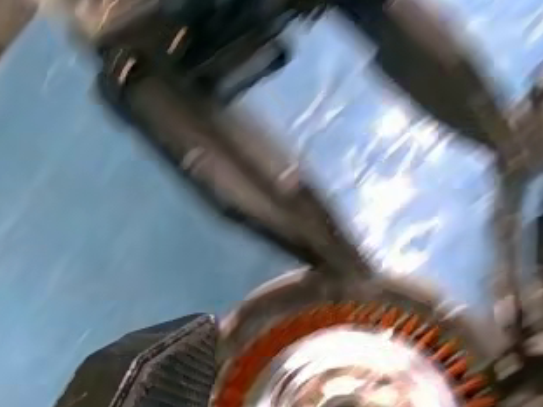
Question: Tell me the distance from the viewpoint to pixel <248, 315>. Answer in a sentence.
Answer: Along the camera's viewing axis, pixel <248, 315> is 193 millimetres out.

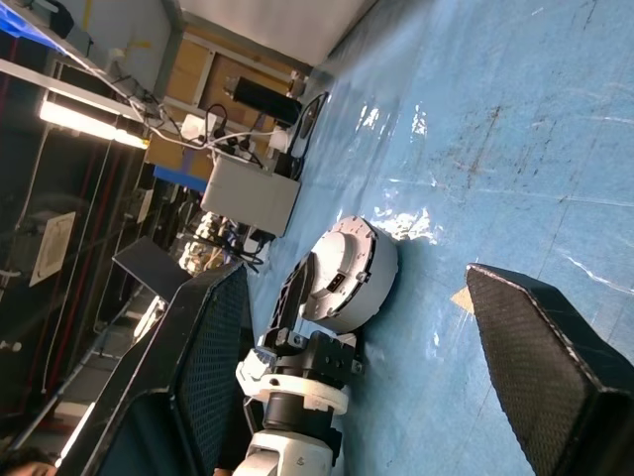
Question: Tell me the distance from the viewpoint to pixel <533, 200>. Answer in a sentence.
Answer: Along the camera's viewing axis, pixel <533, 200> is 193 millimetres out.

